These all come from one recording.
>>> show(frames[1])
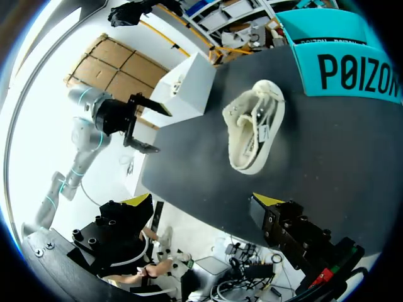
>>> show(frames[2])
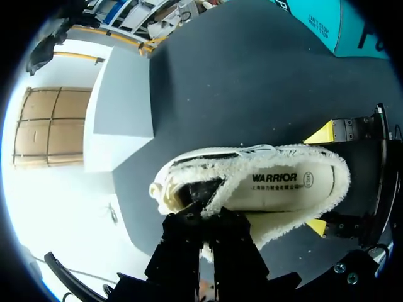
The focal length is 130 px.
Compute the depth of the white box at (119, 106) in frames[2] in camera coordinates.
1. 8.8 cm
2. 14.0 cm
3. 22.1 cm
3
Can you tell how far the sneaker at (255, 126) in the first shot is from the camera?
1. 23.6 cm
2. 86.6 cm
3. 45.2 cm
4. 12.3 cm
1
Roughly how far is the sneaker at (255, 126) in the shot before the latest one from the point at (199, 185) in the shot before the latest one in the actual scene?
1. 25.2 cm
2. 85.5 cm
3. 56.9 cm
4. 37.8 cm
1
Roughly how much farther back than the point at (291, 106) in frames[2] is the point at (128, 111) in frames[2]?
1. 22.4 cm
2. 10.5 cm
2
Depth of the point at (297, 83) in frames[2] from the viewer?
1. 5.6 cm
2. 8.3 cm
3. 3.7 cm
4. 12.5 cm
4
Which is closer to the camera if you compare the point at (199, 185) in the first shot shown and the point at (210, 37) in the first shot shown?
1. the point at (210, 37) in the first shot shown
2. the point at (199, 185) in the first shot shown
2
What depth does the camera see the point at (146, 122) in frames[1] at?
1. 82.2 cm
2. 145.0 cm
2
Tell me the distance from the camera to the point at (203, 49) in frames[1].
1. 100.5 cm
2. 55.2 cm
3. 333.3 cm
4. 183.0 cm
4
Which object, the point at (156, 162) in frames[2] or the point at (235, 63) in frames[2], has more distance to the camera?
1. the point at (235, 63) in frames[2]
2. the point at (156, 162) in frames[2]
2
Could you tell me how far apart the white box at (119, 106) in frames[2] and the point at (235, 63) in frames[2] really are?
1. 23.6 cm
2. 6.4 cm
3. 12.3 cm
1
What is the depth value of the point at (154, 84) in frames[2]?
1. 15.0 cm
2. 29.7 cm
2
